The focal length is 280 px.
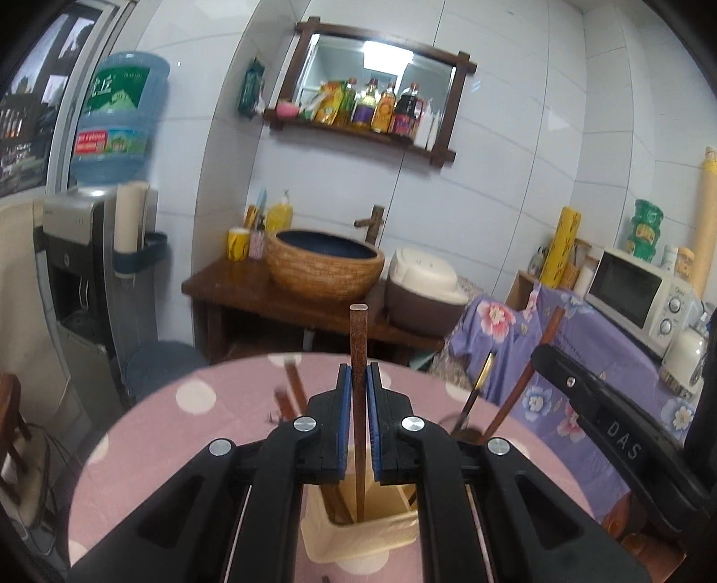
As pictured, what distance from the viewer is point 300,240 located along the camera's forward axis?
3.188 feet

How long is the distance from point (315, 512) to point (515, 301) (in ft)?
4.296

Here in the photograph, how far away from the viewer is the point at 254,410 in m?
0.382

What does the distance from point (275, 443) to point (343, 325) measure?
67.0 cm

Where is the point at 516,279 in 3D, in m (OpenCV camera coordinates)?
(0.769, -0.106, 1.188)

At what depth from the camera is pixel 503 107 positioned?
87.4 cm

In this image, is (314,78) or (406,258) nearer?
(406,258)

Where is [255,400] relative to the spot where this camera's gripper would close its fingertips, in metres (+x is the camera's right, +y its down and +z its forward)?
(-0.168, 0.126, 0.270)

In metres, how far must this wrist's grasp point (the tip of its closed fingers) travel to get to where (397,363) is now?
0.721

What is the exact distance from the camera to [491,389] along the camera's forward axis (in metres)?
0.738

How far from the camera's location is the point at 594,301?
0.762 meters

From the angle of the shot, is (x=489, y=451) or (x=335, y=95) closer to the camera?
(x=489, y=451)

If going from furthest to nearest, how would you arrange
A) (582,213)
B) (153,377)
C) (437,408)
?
1. (582,213)
2. (153,377)
3. (437,408)

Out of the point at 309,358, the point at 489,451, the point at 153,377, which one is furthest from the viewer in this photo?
the point at 153,377

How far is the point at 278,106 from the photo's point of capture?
81.5 cm

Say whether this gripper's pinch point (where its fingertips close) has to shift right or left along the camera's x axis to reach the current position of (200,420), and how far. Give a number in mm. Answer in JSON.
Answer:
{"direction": "left", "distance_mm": 233}

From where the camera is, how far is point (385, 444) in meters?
0.074

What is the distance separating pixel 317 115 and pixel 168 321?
92.3 cm

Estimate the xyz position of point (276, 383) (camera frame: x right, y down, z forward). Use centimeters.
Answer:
(-14.6, 14.5, 45.5)

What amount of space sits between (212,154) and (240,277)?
40.2 cm

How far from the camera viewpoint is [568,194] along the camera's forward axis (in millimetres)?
1016

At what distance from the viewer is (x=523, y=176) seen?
100.2 cm

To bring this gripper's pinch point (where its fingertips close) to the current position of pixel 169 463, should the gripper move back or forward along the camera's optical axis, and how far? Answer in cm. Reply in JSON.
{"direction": "forward", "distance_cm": 11.2}

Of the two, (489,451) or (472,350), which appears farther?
(472,350)

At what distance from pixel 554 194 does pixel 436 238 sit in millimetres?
684

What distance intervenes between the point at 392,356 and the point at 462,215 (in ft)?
2.252

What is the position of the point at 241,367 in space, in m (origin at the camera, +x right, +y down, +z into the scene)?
(-0.216, 0.123, 0.462)
